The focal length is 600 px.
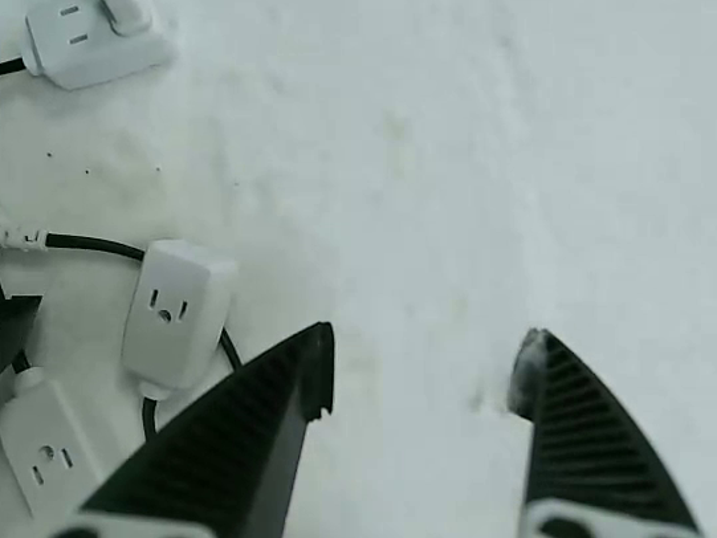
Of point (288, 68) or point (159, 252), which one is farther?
point (288, 68)

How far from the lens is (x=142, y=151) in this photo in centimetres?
23.3

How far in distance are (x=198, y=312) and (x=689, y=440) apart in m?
0.177

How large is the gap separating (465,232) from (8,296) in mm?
175

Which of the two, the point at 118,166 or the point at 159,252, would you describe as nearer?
the point at 159,252

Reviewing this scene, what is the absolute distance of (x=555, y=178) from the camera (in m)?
0.221

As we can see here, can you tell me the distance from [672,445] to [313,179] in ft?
0.531

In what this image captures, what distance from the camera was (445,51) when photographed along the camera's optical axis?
0.750 feet

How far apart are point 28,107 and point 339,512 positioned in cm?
19.5

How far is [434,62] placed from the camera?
0.228 m

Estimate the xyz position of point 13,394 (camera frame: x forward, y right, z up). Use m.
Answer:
(0.215, -0.122, -0.044)

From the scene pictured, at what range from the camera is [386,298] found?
0.222 m

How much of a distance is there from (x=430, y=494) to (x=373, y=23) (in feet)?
0.585

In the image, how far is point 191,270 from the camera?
200 mm

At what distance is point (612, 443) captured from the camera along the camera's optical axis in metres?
0.093

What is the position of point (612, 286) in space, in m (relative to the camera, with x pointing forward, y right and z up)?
(0.216, 0.093, -0.007)

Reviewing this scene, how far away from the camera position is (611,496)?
81 millimetres

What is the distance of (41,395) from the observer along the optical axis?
0.690 ft

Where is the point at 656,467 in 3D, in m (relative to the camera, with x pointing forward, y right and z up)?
(0.087, 0.044, -0.029)

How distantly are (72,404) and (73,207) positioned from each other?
0.244 feet
